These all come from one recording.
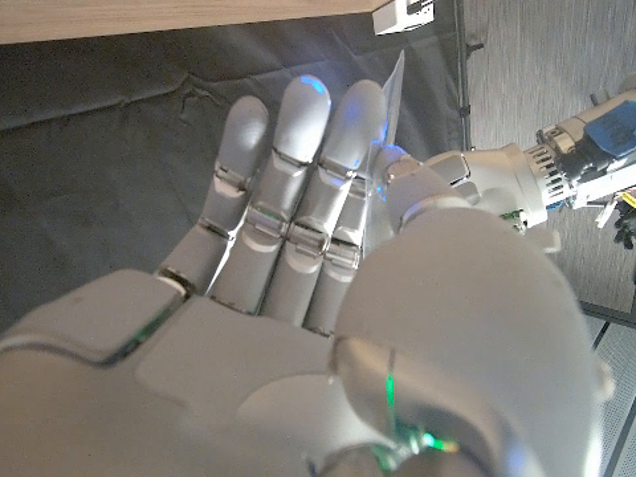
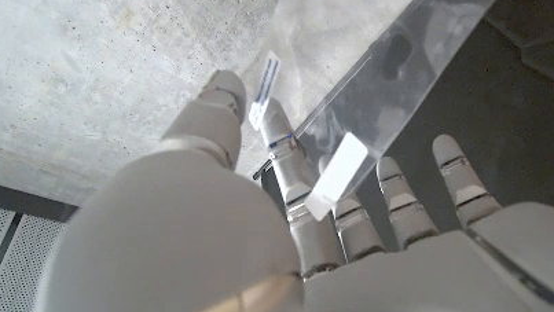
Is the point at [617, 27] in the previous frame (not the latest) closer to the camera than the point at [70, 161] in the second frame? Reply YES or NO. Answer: NO
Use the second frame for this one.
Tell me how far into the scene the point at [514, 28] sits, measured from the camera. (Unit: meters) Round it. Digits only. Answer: 0.5
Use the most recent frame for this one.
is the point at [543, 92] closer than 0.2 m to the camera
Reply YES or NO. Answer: NO
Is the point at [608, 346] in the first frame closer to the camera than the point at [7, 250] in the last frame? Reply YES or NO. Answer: NO
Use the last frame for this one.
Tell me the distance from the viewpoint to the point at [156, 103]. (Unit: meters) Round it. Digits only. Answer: 1.1
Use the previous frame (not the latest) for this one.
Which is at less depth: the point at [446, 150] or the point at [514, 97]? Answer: point at [446, 150]
